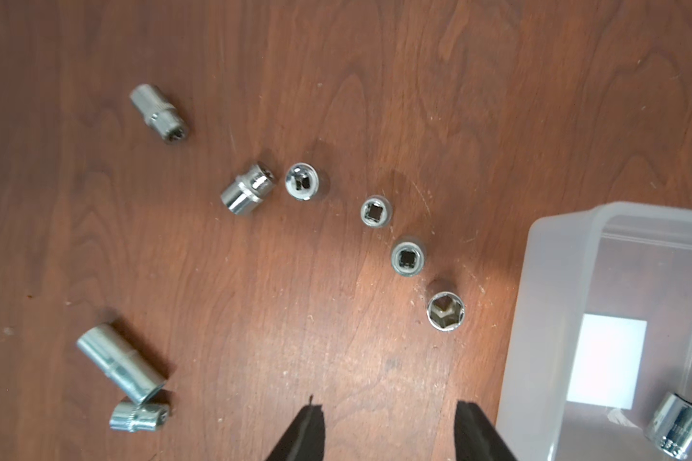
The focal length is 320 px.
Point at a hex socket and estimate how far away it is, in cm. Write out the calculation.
Location: (115, 357)
Edges: (88, 331), (153, 395)
Size in the image = √((153 - 88)² + (395 - 331)²) = 91 px
Real size ≈ 4.9 cm
Distance from the camera = focal length × real size / size in the image = 320 × 4.9 / 91 = 17.2 cm
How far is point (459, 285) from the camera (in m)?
0.173
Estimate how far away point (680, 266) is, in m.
0.165
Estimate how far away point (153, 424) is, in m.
0.183
